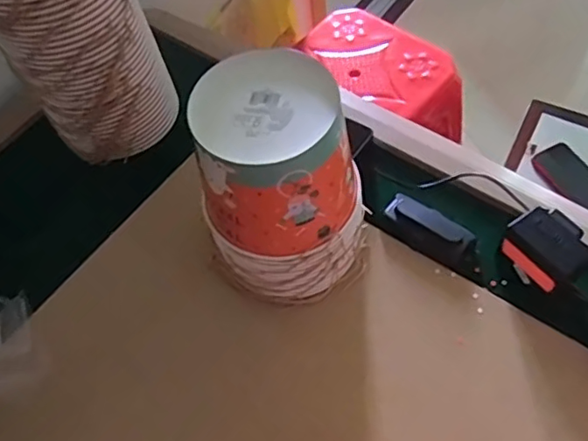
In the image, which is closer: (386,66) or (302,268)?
(302,268)

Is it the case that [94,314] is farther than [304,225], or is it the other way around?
[94,314]

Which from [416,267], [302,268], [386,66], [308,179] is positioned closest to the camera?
[308,179]

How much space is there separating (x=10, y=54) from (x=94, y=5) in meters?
0.13

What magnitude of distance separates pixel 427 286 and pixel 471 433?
0.503ft

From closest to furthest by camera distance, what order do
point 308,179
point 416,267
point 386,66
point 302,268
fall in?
point 308,179 < point 302,268 < point 416,267 < point 386,66

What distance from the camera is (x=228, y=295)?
641 mm

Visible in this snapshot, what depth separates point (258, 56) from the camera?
0.52 m

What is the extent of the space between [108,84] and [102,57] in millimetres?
36

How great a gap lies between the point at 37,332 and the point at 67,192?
305mm

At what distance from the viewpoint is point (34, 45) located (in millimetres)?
594

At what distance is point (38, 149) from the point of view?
32.95 inches

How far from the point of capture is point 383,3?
2127 millimetres

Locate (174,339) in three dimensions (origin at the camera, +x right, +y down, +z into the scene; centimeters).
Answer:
(-13.3, 13.2, 63.0)

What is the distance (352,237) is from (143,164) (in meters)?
0.44

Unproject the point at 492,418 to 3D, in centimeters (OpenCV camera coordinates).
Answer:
(19.4, 19.4, 55.5)

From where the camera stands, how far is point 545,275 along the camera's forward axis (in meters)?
0.57

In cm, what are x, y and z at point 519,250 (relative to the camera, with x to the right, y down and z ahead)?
(23.3, 3.1, 58.7)

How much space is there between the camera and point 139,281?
64.0 centimetres

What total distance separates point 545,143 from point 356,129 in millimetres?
554

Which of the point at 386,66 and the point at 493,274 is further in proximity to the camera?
the point at 386,66

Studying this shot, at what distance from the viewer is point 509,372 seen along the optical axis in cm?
56.7

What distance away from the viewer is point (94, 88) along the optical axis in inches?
26.00
